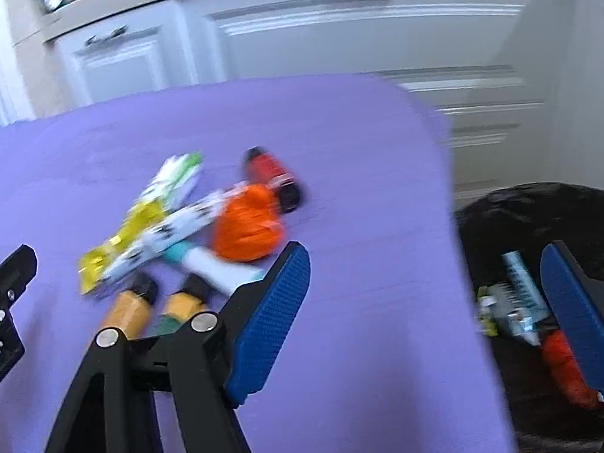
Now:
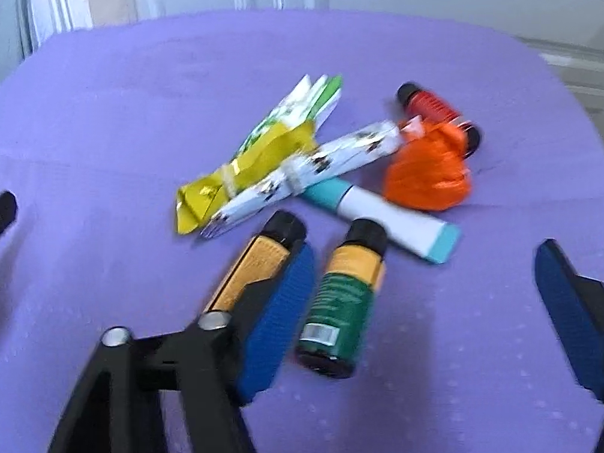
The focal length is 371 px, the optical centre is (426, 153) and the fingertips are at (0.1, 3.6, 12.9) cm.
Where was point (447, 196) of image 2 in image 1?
[254, 248]
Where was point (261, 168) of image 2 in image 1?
[129, 239]
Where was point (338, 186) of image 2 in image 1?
[183, 247]
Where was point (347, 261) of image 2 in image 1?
[172, 306]
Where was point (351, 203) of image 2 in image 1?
[188, 260]
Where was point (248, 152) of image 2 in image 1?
[124, 227]
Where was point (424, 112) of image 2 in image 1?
[254, 175]
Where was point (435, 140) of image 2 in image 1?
[239, 202]
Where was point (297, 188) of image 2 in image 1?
[157, 251]
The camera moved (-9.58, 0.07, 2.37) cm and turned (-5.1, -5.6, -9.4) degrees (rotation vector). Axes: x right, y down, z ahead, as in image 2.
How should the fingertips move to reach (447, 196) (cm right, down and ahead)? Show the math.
In image 1: (254, 248)
Lens distortion: too large to triangulate
Depth: about 17.7 cm
Right of the camera = (x - centre x) * depth / focal length = (447 - 426) * 17.7 / 371 = 1.0 cm
Down from the camera = (y - centre y) * depth / focal length = (196 - 153) * 17.7 / 371 = 2.1 cm
Offset = (right, down, depth) - fingertips = (1.0, 2.1, 17.7) - (0.1, 3.6, 12.9) = (0.9, -1.5, 4.8) cm
If I closed now, would that point be between the fingertips? no
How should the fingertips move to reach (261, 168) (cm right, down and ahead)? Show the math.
In image 1: (129, 239)
Lens distortion: too large to triangulate
Depth: about 17.7 cm
Right of the camera: about -8.5 cm
Down from the camera: about 0.8 cm
Offset = (right, down, depth) - fingertips = (-8.5, 0.8, 17.7) - (0.1, 3.6, 12.9) = (-8.6, -2.8, 4.8) cm
If I closed now, would that point be between the fingertips? no
